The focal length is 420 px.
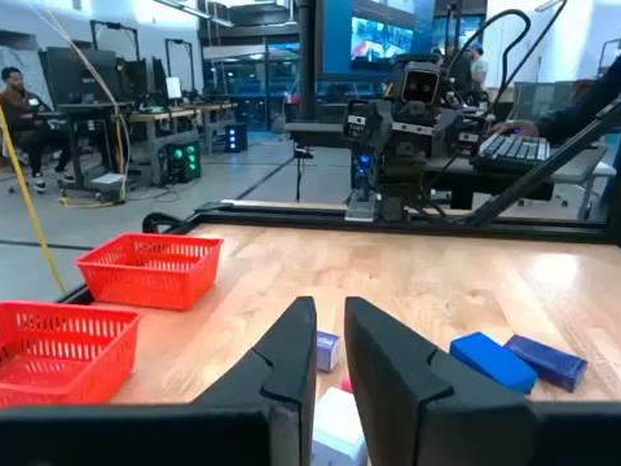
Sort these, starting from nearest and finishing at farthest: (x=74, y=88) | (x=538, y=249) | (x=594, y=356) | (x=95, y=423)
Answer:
(x=95, y=423) < (x=594, y=356) < (x=538, y=249) < (x=74, y=88)

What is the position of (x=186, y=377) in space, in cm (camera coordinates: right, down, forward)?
(-11.3, 13.2, 37.6)

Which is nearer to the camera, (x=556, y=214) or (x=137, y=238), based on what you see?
(x=137, y=238)

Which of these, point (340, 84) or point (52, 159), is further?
point (52, 159)

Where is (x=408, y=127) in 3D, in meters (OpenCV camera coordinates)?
(0.130, -0.141, 0.569)

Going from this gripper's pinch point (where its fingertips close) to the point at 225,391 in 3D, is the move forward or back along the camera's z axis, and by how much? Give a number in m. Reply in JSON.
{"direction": "back", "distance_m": 0.049}

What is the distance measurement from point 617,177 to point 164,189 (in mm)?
4039

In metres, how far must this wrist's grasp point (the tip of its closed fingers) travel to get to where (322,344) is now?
0.28

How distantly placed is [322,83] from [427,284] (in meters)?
0.78

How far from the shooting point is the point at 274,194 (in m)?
3.61

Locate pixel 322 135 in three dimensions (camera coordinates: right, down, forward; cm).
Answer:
(3.3, -27.7, 119.5)

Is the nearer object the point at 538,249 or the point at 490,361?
the point at 490,361

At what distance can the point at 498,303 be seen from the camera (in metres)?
0.51

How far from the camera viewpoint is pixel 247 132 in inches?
205.06

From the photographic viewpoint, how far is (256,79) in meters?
4.98

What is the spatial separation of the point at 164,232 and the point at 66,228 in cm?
295.6

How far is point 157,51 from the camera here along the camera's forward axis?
4748 millimetres

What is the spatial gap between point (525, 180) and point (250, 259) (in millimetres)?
467

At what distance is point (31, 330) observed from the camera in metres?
0.39

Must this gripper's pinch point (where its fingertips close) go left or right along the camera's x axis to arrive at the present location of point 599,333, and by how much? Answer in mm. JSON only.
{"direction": "right", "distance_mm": 299}

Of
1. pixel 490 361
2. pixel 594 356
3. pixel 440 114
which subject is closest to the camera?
pixel 490 361

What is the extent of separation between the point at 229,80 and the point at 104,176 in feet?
6.31

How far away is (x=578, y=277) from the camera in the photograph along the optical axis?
584 millimetres

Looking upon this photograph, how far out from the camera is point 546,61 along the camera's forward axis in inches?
187.01

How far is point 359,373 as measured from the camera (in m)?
0.09

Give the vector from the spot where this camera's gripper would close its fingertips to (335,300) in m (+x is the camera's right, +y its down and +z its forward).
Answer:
(0.026, 0.063, 0.405)

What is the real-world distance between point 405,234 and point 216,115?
4.77 m
